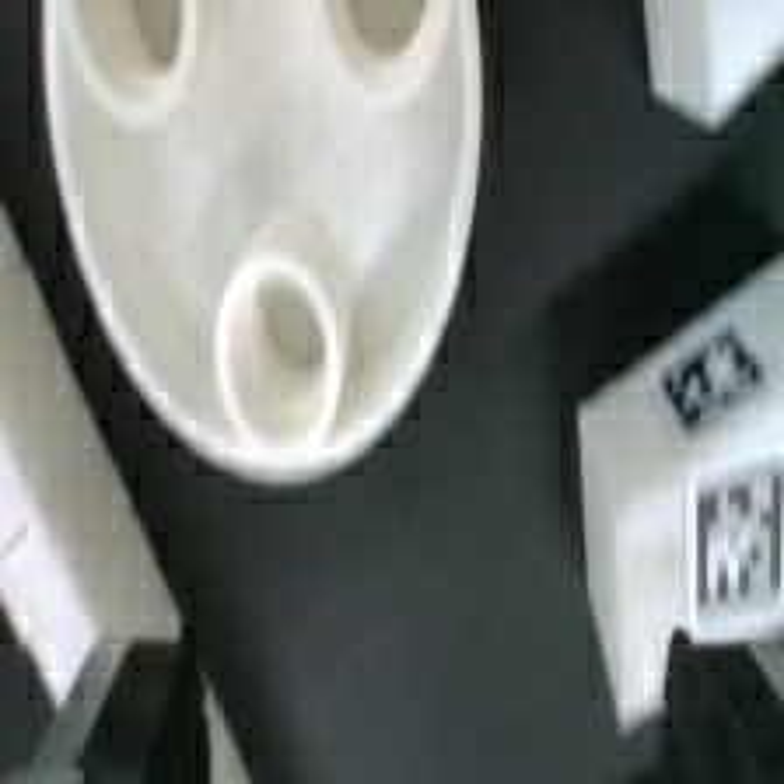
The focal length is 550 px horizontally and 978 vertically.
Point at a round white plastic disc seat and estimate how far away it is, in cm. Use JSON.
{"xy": [187, 141], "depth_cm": 15.1}
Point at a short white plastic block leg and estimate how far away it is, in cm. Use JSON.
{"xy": [680, 456], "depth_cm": 14.1}
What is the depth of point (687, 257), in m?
0.157
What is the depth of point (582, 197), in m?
0.155
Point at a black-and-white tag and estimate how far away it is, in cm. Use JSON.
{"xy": [719, 372], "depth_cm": 14.8}
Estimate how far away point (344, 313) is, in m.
0.147
